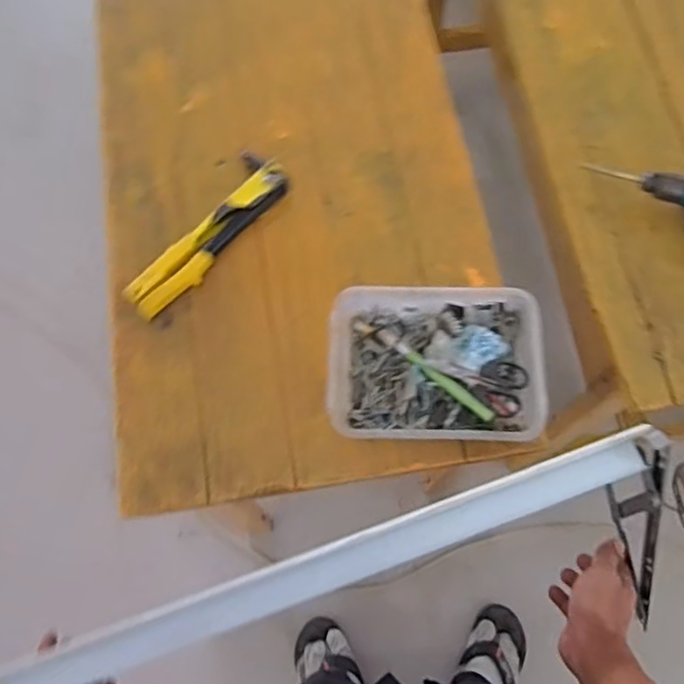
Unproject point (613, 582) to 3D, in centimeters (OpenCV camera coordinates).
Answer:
(25.8, 22.9, 60.7)

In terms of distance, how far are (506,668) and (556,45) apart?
1.11 metres

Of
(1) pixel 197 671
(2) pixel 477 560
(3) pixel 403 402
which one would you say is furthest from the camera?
(2) pixel 477 560

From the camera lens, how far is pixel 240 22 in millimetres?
899

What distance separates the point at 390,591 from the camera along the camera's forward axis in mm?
1330

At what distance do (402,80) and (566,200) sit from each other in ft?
0.92

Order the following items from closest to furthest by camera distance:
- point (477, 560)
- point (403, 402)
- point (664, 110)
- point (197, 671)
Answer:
1. point (403, 402)
2. point (664, 110)
3. point (197, 671)
4. point (477, 560)

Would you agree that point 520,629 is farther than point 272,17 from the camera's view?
Yes

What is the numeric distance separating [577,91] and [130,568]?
4.185 ft

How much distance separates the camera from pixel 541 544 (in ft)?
4.34

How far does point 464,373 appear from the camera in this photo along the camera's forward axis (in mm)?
690

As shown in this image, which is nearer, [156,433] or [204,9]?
[156,433]

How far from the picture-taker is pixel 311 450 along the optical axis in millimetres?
714

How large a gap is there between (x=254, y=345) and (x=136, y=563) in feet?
2.90

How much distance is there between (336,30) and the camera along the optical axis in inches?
35.57

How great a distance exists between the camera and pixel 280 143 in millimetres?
844

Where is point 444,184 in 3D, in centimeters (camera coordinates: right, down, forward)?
(13.2, -20.2, 81.7)

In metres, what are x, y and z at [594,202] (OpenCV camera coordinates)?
(0.314, -0.174, 0.794)

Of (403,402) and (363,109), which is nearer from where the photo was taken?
(403,402)

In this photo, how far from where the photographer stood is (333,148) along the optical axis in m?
0.84

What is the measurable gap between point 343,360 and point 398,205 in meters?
0.23

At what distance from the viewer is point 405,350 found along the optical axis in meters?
0.72

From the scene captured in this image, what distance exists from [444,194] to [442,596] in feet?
2.93
